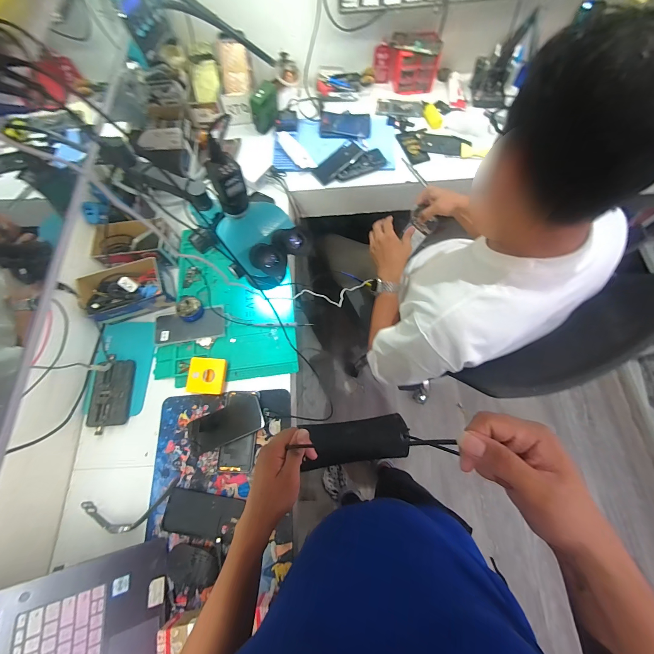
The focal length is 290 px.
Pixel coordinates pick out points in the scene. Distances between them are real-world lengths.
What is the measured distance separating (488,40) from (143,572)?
1630 millimetres

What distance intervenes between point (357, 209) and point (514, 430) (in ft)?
2.772

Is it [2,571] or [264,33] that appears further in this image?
[264,33]

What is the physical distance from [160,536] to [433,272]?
0.818m

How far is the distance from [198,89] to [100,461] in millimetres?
1060

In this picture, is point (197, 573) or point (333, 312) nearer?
point (197, 573)

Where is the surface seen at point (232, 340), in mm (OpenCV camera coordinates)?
(-233, 33, 718)

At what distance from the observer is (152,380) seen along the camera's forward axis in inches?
27.82

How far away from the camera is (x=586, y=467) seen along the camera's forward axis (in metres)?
1.277

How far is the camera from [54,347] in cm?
54.3

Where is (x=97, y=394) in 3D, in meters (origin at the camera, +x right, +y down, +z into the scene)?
(-0.527, 0.156, 0.669)

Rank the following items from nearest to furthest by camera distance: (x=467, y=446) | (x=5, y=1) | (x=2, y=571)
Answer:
1. (x=467, y=446)
2. (x=5, y=1)
3. (x=2, y=571)

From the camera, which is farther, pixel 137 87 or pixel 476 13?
pixel 476 13

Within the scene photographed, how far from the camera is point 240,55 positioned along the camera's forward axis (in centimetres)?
86.0

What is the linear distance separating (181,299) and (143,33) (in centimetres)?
56.4

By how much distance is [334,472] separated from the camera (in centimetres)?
127.1

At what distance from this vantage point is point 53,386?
0.579 meters

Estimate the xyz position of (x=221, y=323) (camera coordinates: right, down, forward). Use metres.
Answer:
(-0.262, -0.009, 0.723)

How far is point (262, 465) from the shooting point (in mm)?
401

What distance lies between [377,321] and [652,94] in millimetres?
520

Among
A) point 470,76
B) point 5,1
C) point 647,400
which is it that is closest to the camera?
point 5,1

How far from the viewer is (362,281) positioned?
0.863 metres

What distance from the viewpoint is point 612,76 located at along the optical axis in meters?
0.287
